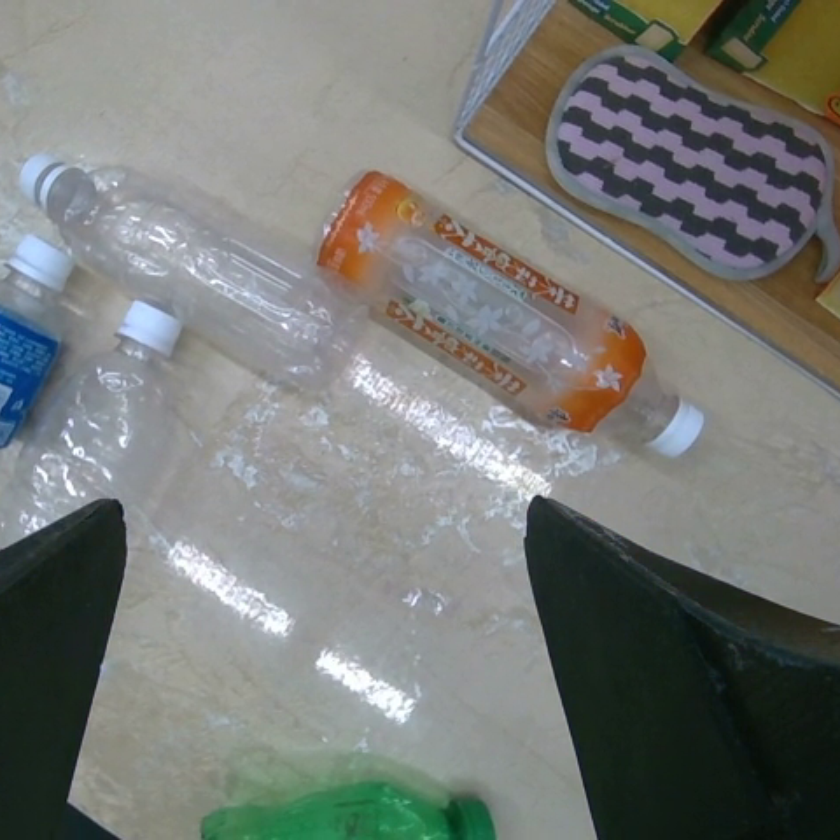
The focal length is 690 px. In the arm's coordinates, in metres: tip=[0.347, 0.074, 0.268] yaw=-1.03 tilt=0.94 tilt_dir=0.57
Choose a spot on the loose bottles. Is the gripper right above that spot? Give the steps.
Loose bottles: pixel (195, 308)
Where the gripper would land: (343, 488)
Gap right in the image ≈ -0.077 m
Gap up in the image ≈ 0.094 m
Image right, in the arm's axes = (cos(yaw), sin(yaw)) = (cos(-1.03), sin(-1.03)) = (0.515, -0.857)
Image up, in the arm's axes = (-sin(yaw), cos(yaw)) = (0.857, 0.515)
Move = gap right · image right + gap up · image up = -0.077 · (0.515, -0.857) + 0.094 · (0.857, 0.515) = (0.041, 0.114) m
Goal = tip + move = (0.347, 0.074) + (0.041, 0.114) = (0.388, 0.188) m
Distance to move = √(0.041² + 0.114²) = 0.121 m
Lined up (within 0.02 m)? 0.121 ≥ 0.02, so no
